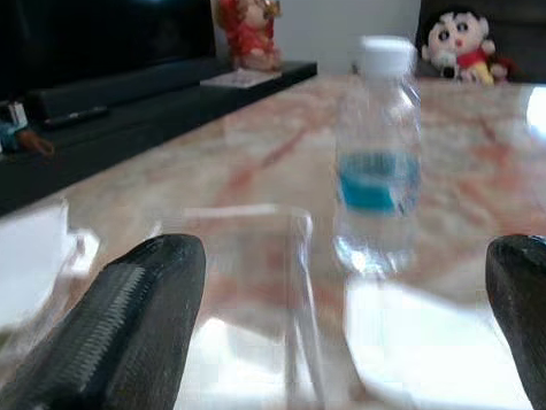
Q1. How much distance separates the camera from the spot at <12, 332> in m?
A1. ~0.258 m

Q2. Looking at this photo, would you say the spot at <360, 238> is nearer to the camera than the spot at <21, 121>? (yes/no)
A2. Yes

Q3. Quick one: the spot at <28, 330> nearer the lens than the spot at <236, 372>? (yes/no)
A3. No

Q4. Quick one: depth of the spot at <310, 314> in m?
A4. ~0.254 m

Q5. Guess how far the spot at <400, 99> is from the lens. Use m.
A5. ~0.259 m

